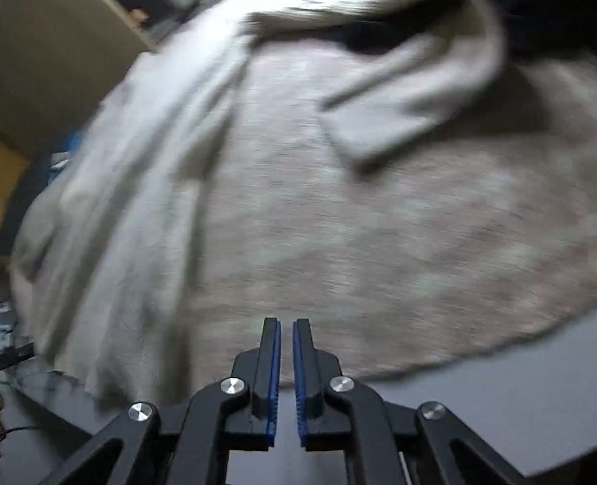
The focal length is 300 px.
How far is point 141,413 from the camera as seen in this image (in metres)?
0.06

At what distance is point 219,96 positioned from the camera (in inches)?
8.78

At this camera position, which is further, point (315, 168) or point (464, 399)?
point (315, 168)

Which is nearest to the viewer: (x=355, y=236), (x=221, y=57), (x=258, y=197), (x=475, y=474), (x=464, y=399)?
(x=475, y=474)

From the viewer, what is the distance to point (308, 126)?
16.8 centimetres

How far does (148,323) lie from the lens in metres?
0.17

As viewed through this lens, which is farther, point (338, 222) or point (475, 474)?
point (338, 222)

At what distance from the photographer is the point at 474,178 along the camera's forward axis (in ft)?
0.36

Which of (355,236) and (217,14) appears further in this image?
(217,14)

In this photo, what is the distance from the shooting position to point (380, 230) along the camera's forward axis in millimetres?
123

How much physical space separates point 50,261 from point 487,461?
0.50 meters

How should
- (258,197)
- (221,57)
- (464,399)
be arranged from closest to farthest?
1. (464,399)
2. (258,197)
3. (221,57)

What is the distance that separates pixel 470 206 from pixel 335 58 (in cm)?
14.1

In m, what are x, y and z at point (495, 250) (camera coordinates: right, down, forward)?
(0.073, 0.002, 0.094)

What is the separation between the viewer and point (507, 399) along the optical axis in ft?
0.24

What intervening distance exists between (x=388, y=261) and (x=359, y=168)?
0.163 feet

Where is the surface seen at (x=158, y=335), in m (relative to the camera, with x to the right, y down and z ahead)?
(-0.083, 0.055, 0.159)

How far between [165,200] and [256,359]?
0.500ft

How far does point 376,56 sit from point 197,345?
0.671ft

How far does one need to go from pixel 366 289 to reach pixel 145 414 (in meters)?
0.09

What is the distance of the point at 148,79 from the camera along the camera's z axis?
352 mm

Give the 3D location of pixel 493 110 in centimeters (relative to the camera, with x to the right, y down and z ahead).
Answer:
(9.6, -6.5, 11.4)

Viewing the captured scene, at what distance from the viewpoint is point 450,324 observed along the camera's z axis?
0.311 ft
